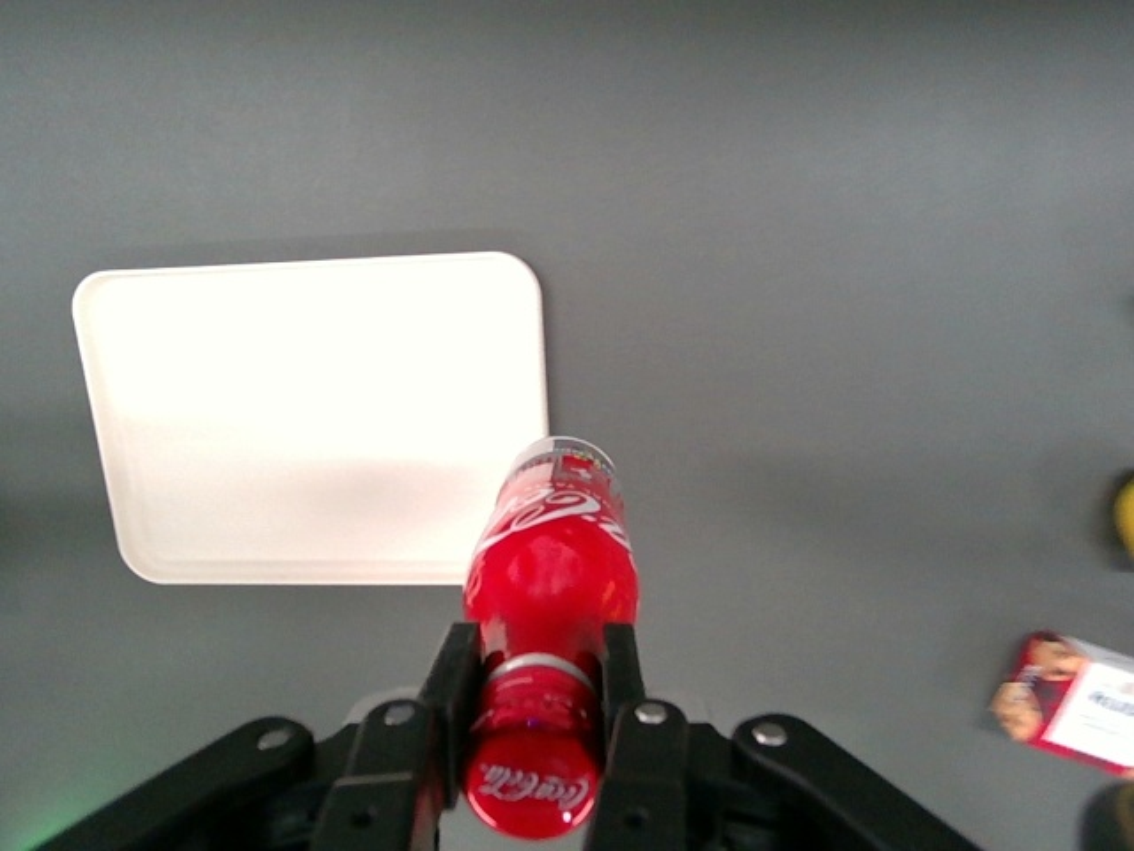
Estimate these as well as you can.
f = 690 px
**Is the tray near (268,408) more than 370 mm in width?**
no

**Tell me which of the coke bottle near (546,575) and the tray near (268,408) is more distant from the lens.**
tray

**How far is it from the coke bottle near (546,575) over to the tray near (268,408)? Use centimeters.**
44.9

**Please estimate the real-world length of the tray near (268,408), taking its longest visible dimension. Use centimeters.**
38.2

